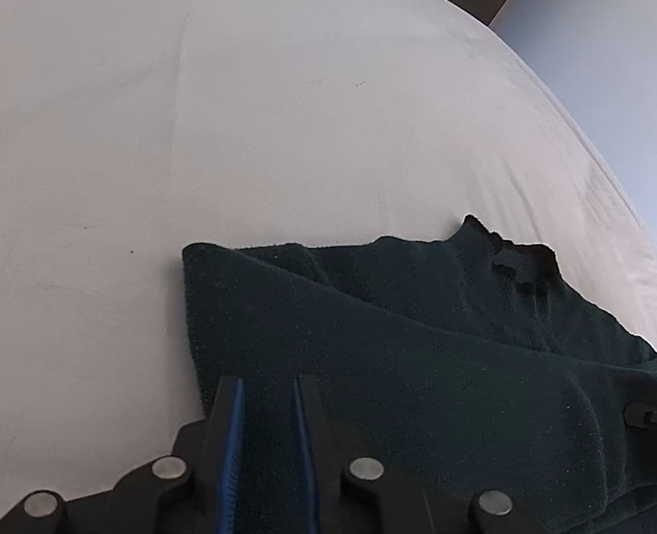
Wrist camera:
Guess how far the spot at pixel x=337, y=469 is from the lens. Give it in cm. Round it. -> 8
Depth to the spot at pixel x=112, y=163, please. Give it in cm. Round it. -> 20
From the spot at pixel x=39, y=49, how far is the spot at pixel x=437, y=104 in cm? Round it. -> 41
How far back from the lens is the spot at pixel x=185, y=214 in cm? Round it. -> 20
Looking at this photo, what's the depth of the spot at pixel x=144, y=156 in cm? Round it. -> 21
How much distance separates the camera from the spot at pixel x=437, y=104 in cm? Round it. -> 47
